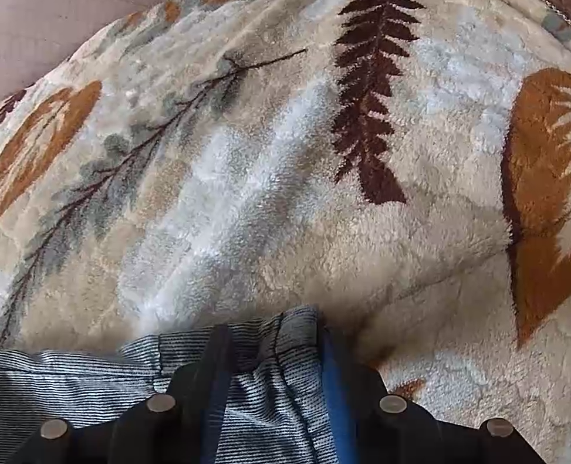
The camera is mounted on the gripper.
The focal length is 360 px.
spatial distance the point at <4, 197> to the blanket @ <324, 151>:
24 centimeters.
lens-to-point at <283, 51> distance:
19 centimeters.
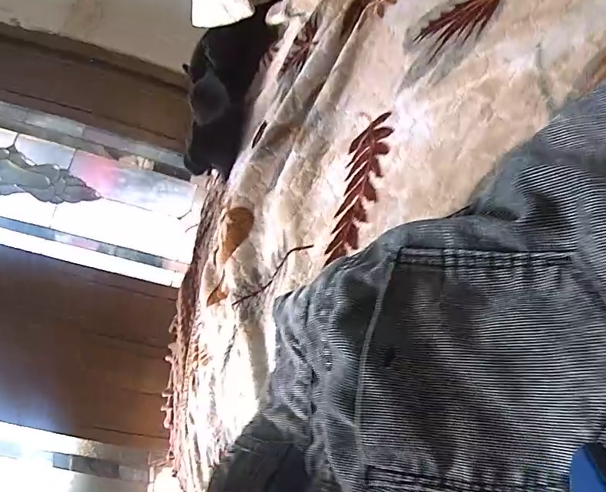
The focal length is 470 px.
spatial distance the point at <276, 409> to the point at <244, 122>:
60 centimeters.
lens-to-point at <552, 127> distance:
18 centimeters.
